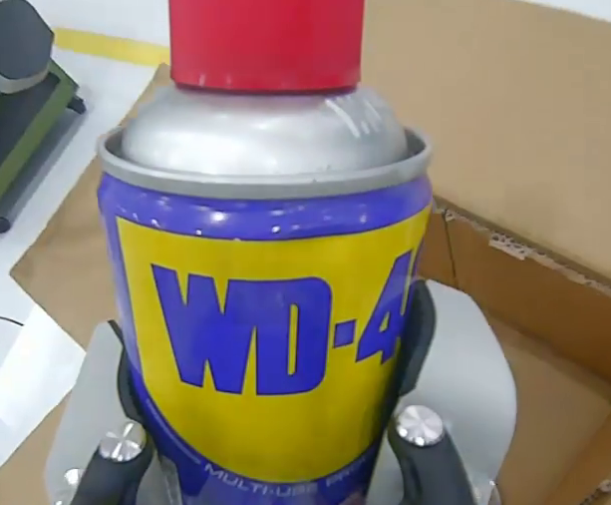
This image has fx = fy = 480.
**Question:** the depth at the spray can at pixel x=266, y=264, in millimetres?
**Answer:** 74 mm, roughly.

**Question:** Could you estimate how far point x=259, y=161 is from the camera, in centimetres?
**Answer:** About 7.5 cm.

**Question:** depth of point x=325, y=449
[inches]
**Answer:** The depth is 3.6 in.

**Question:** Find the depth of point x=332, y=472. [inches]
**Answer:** It's roughly 3.7 in from the lens.

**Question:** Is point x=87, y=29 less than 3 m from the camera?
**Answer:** yes

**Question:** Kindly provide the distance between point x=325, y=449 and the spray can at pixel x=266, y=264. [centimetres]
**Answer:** Roughly 4.2 cm.

